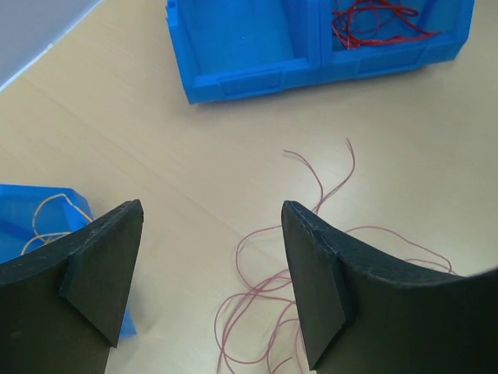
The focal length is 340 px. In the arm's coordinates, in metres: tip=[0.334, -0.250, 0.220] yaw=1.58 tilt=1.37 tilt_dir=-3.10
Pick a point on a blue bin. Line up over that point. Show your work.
Blue bin: pixel (250, 17)
Spot straight below the gripper: (253, 283)
Offset right in the picture: about 0.014 m
Offset up in the picture: about 0.356 m
Picture right, in the arm's axes = (cos(yaw), sin(yaw)) = (cos(1.58), sin(1.58)) = (-0.009, 1.000)
Picture up, in the arm's axes = (-sin(yaw), cos(yaw)) = (-1.000, -0.009)
Move = offset right * picture right + offset up * picture up = 0.014 * (-0.009, 1.000) + 0.356 * (-1.000, -0.009) = (-0.356, 0.011) m
New position = tip + move = (0.334, -0.250) + (-0.356, 0.011) = (-0.022, -0.239) m
Length of the move = sqrt((-0.356)^2 + 0.011^2) = 0.356 m
Lined up before the move (within 0.02 m)? 0.356 >= 0.02, so no
